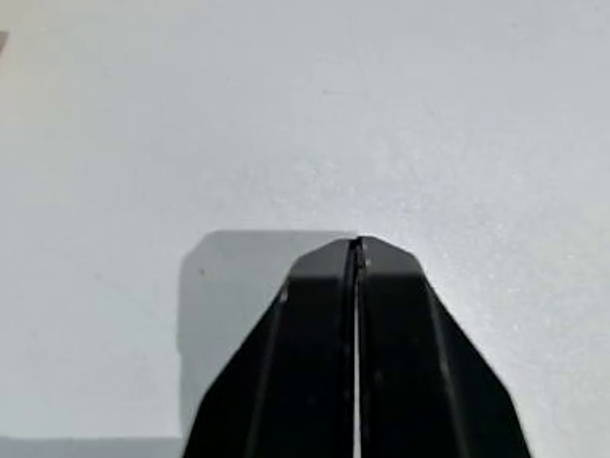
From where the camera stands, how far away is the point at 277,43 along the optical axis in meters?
0.120

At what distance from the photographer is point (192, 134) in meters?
0.118

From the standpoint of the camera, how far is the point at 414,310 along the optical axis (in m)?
0.072

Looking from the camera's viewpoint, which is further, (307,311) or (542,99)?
(542,99)

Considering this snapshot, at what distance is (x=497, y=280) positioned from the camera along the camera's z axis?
0.350 feet

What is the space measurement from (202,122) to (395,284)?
6.6 cm

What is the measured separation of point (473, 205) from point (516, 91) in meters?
0.031

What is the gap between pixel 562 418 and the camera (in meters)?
0.100

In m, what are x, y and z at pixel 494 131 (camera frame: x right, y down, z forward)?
(0.046, -0.024, 0.113)

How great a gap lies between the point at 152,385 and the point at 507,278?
81mm

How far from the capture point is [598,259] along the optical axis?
106 millimetres

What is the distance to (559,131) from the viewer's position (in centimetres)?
11.2

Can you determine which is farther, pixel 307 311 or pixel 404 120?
pixel 404 120

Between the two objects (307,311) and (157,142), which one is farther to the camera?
(157,142)

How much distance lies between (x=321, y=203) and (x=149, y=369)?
52 millimetres

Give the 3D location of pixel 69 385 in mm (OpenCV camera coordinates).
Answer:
(-50, 33, 110)

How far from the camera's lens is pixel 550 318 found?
10.4cm

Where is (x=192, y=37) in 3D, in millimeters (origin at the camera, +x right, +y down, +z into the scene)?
(-27, -47, 122)

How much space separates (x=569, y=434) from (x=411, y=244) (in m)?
0.053

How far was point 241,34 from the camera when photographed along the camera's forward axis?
0.121 meters

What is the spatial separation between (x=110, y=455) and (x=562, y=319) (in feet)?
0.333
